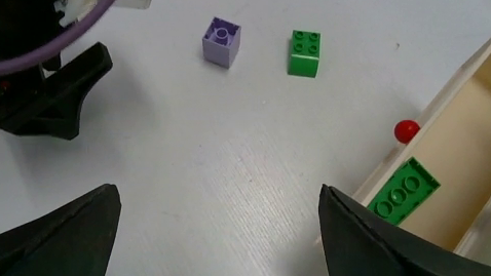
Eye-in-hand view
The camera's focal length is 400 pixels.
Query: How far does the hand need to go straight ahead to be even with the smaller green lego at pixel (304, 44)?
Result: 0.294 metres
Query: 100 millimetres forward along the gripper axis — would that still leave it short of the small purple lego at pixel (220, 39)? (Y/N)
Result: Y
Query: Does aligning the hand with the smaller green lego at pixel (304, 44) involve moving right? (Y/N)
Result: Y
